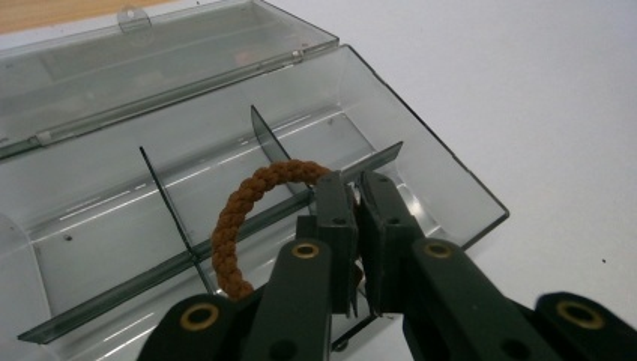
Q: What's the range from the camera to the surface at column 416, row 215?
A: roughly 18.0 centimeters
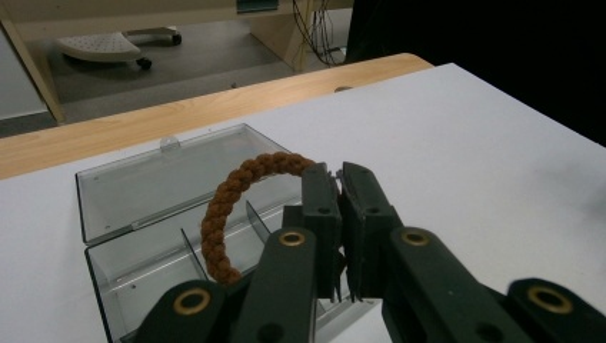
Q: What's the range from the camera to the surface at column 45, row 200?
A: roughly 27.6 centimeters
